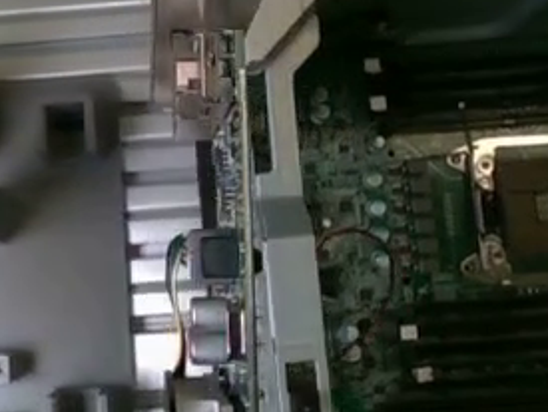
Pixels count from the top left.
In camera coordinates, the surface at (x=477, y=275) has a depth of 0.423 meters.
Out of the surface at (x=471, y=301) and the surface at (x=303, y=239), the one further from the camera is the surface at (x=471, y=301).
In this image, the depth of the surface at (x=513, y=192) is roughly 0.430 meters.
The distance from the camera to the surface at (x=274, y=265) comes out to 0.261 meters.
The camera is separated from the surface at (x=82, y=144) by 0.412 meters.
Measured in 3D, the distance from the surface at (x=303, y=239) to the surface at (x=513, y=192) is 0.201 meters.
